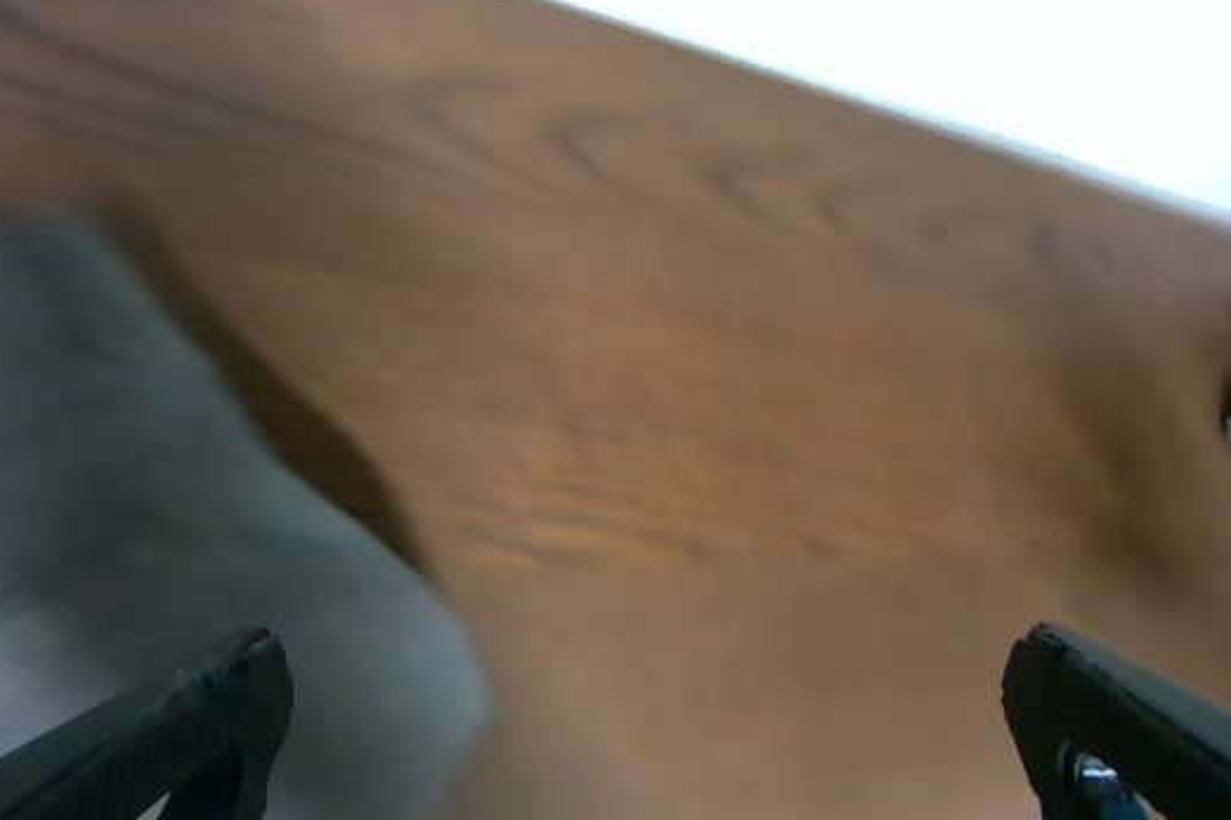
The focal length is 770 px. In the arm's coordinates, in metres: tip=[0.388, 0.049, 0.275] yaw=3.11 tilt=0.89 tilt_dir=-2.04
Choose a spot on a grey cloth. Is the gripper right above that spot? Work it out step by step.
Grey cloth: at (107, 528)
Where the gripper would land: (348, 654)
Gap right in the picture: about -0.093 m
Gap up in the picture: about 0.045 m
Picture right, in the arm's axes = (cos(yaw), sin(yaw)) = (cos(3.11), sin(3.11)) = (-1.000, 0.032)
Picture up, in the arm's axes = (-sin(yaw), cos(yaw)) = (-0.032, -1.000)
Move = gap right * picture right + gap up * picture up = -0.093 * (-1.000, 0.032) + 0.045 * (-0.032, -1.000) = (0.092, -0.048) m
Target = tip + move = (0.388, 0.049) + (0.092, -0.048) = (0.480, 0.001) m
Length of the move = sqrt(0.092^2 + (-0.048)^2) = 0.104 m
Lined up (within 0.02 m)? 0.104 >= 0.02, so no
